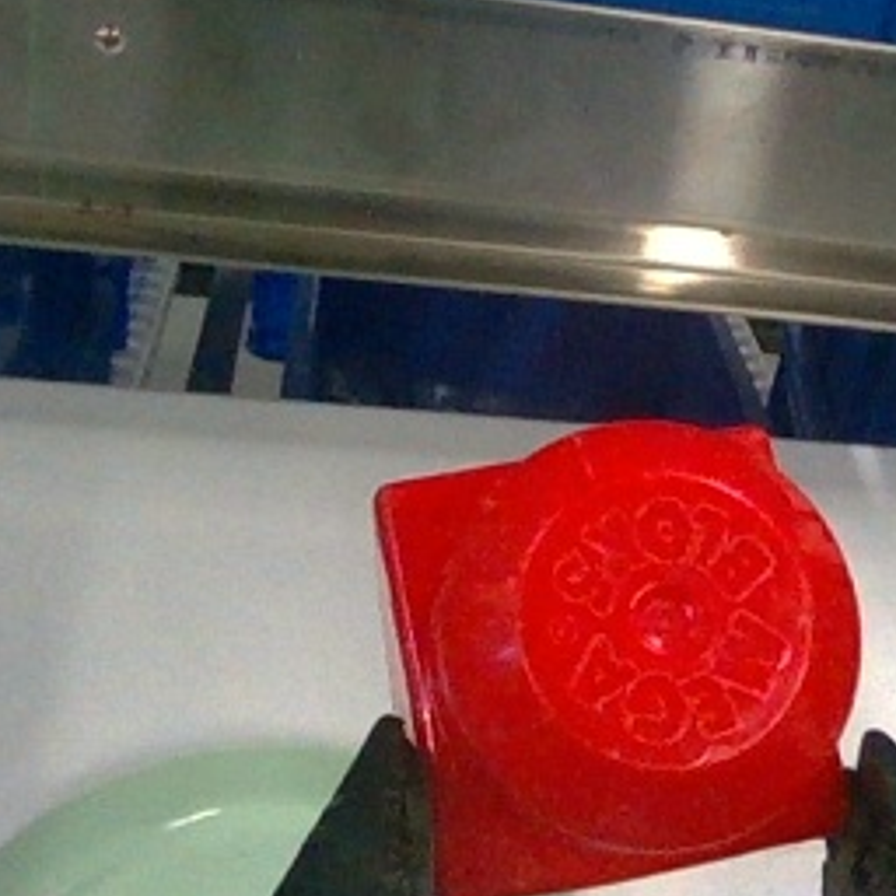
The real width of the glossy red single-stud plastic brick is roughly 3.2cm.
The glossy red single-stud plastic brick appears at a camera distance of 9.7cm.
